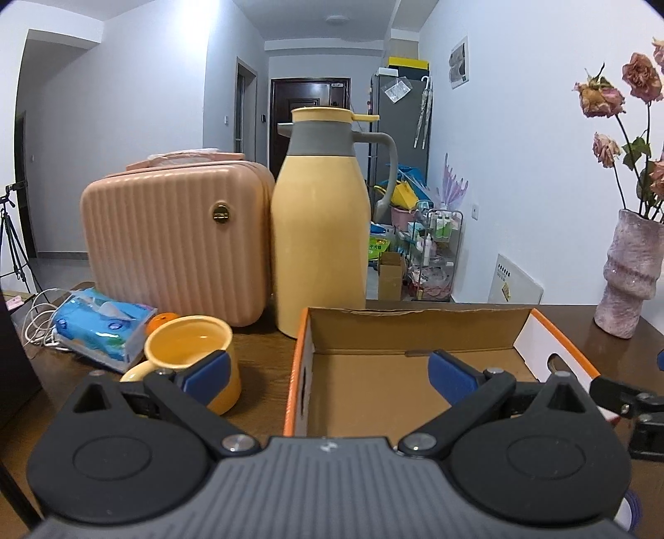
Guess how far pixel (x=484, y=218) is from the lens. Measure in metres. 1.6
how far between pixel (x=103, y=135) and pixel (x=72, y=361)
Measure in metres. 3.1
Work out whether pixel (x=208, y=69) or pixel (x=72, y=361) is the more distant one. pixel (x=208, y=69)
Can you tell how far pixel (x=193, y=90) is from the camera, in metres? 2.1
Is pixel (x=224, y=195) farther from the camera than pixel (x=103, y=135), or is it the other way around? pixel (x=103, y=135)
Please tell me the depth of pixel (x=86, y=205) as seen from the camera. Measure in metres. 0.4
